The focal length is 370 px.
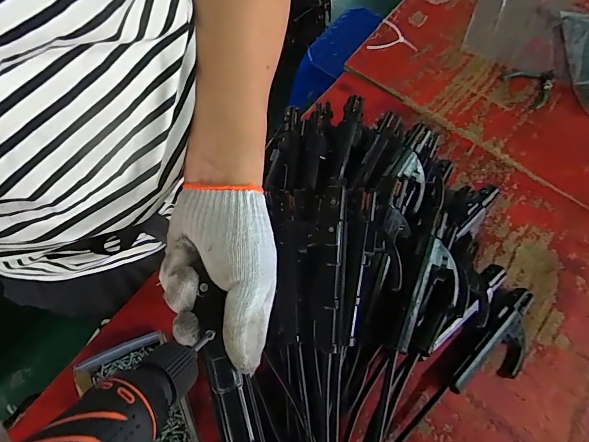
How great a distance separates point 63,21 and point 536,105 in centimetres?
87.4

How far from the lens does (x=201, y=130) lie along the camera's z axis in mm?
285

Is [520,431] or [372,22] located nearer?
[520,431]

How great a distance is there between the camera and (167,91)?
255mm

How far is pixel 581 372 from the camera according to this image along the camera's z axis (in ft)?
1.896

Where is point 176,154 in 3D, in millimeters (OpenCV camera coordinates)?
(-95, -53, 284)

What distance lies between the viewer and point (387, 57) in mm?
817

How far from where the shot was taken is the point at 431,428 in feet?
1.721

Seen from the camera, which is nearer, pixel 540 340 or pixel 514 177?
pixel 540 340

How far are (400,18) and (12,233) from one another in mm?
881

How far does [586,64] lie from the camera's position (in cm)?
80.4

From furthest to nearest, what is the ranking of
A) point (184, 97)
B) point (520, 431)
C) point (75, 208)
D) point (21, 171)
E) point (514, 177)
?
point (514, 177), point (520, 431), point (184, 97), point (75, 208), point (21, 171)

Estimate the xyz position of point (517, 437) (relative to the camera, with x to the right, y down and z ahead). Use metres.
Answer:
(0.300, 0.296, 0.535)

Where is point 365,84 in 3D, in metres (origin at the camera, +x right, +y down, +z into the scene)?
(0.139, -0.275, 0.757)

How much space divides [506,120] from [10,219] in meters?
0.837

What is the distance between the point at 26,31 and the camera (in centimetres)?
15.5

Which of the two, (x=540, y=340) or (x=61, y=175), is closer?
(x=61, y=175)

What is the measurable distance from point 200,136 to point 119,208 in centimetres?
8.5

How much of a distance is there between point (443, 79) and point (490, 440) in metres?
0.648

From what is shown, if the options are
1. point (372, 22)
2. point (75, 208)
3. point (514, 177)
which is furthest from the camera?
point (372, 22)

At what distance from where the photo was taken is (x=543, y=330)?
600mm

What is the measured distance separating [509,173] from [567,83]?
29.3 cm

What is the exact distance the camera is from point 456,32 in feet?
2.837
